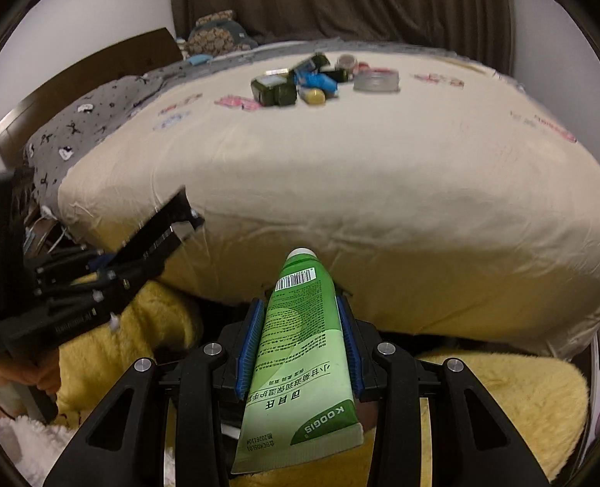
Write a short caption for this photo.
Gripper holding a tube beside a bed
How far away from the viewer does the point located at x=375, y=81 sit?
about 24.7cm
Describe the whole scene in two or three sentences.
A black gripper with blue pads holds a green squeeze tube in front of a bed with a cream cover. A small cluster of items, including a clear container and some blue and dark green objects, sits on the bed. Yellow fluffy fabric lies below, another black device is at the left, and a dark curtain hangs at the back.
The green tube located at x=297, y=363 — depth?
about 7.5cm
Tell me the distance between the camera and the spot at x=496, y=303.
about 16.7cm
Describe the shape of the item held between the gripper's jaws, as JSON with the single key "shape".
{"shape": "elongated, tapering from a wide flat end to a narrow capped end"}
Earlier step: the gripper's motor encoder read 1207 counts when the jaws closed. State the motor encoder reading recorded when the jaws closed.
1207 counts
